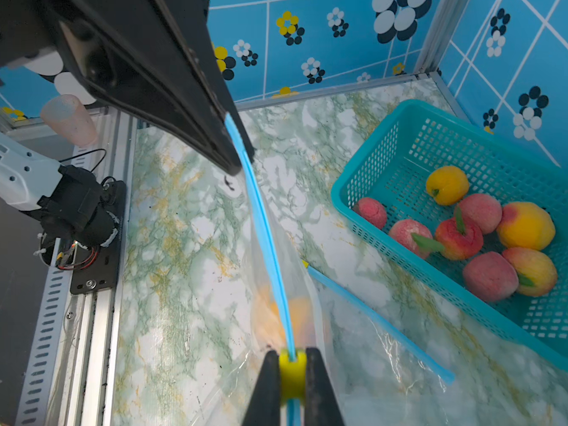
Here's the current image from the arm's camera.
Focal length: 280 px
Say whether the point at (x=473, y=144) is located less than 1000 mm from the camera that shot this.
=> Yes
what depth is the point at (x=410, y=336) at
Answer in millimeters. Just the number.
=> 432
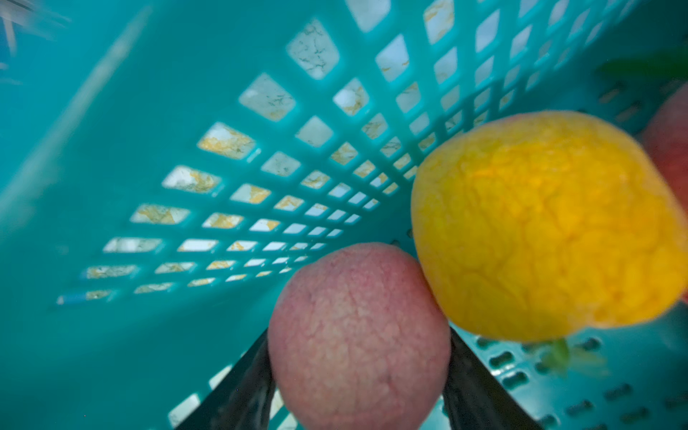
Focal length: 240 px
Say whether the point at (x=226, y=383) is located less than 150 mm from the camera that shot this.
=> Yes
what depth is the point at (x=300, y=294) at
Answer in millimeters. Just the number.
=> 76
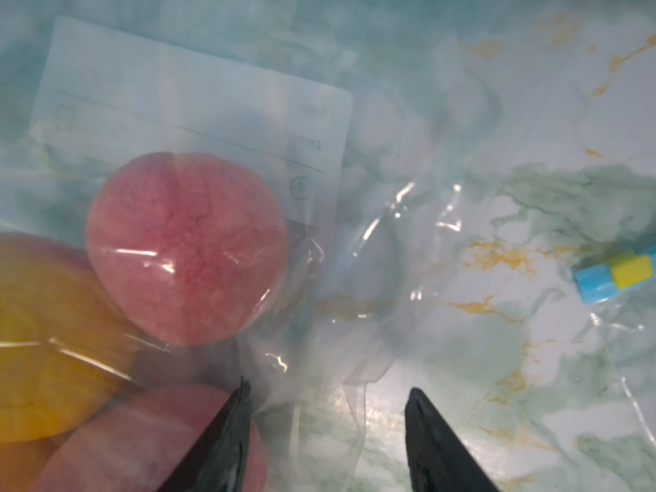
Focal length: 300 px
Say whether the point at (x=519, y=108) is located less than 300 mm from the camera that shot this.
=> Yes
what depth is the point at (x=373, y=47) at
Answer in millimeters. Just the number.
=> 127
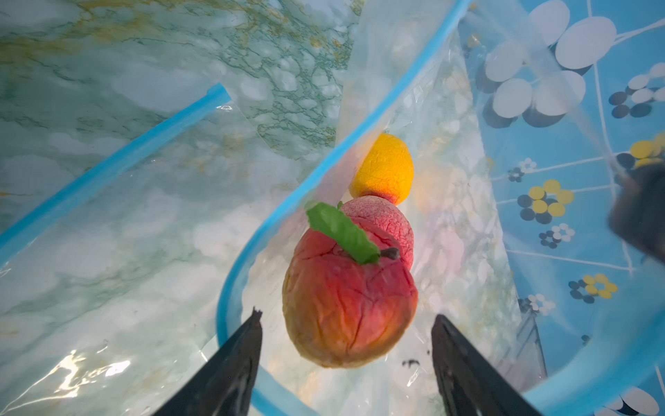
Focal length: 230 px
Say whether the point at (x=109, y=198) is located less than 400 mm from the camera that shot this.
=> Yes
what depth is the point at (x=540, y=268) at
Answer in millimeters. Just the number.
=> 535
